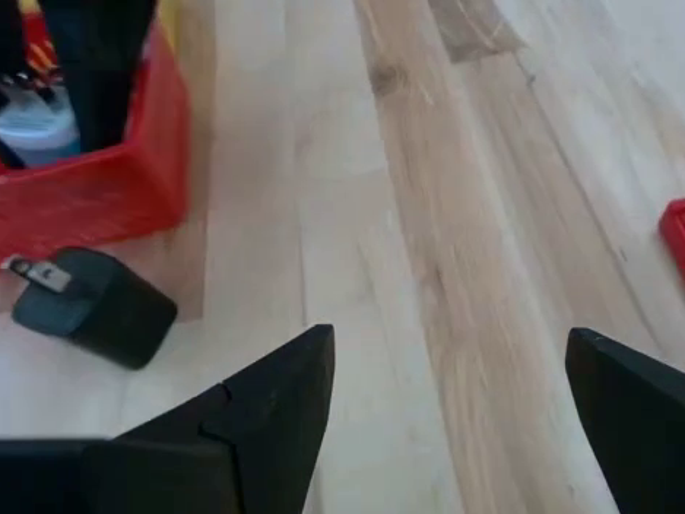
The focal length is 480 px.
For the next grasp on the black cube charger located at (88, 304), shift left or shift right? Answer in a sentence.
Aligning the TCP with the black cube charger located at (88, 304) requires a shift to the left.
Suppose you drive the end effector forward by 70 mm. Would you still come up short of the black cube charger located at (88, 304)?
Nope.
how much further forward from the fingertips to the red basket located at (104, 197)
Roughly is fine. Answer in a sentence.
Along where the gripper points, the separation between its tips and the red basket located at (104, 197) is 4 in.
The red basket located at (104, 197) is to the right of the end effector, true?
Nope.
